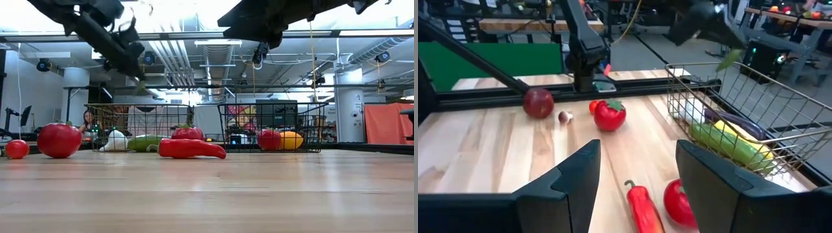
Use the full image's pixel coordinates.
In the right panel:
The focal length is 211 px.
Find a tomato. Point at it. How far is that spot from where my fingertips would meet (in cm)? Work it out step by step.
Where the fingertips would meet: at (643, 150), depth ≈ 10.9 cm
Tomato: at (609, 114), depth ≈ 43.7 cm
Forward = object depth - fingertip depth = 43.7 - 10.9 = 32.8 cm
Right of the fingertips ≈ -3.9 cm
Down from the fingertips ≈ -1.8 cm
Distance = sqrt(forward^2 + right^2 + down^2) = sqrt(32.8^2 + (-3.9)^2 + (-1.8)^2) = 33.1 cm
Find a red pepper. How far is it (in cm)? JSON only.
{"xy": [642, 205], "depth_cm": 28.7}
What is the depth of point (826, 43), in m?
2.922
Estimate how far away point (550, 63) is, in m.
1.315
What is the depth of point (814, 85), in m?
2.901
